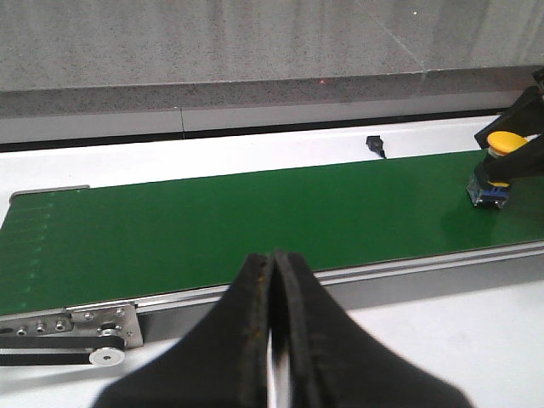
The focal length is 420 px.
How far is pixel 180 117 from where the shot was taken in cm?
62.6

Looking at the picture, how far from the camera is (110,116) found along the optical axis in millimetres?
602

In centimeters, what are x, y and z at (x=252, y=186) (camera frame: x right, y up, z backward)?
(-2.3, -0.2, -46.3)

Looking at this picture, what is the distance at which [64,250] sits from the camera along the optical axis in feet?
1.267

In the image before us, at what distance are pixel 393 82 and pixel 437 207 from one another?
0.263m

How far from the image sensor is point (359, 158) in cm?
62.1

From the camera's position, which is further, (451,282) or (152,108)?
(152,108)

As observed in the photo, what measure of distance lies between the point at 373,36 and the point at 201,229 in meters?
0.507

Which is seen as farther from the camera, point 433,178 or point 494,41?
point 494,41

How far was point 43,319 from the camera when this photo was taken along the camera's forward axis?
0.334 metres

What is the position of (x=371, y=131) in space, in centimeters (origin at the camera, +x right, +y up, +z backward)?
(16.1, 8.7, -67.6)

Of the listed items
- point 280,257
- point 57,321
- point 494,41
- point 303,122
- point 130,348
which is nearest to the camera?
point 280,257

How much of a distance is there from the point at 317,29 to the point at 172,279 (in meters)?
0.554

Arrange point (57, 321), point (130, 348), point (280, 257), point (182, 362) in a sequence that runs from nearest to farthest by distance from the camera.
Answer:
point (182, 362)
point (280, 257)
point (57, 321)
point (130, 348)

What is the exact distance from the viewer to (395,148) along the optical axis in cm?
64.4

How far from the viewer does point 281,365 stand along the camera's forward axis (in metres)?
0.101

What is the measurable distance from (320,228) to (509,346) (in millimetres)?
212

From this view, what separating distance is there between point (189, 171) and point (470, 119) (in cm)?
47.9

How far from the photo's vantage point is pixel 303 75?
1.996ft

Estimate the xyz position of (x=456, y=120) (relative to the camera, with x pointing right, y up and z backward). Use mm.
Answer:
(312, 110, -710)

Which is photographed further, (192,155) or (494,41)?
(494,41)

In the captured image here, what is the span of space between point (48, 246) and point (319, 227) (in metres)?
0.257

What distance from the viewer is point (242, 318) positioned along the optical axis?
0.081m
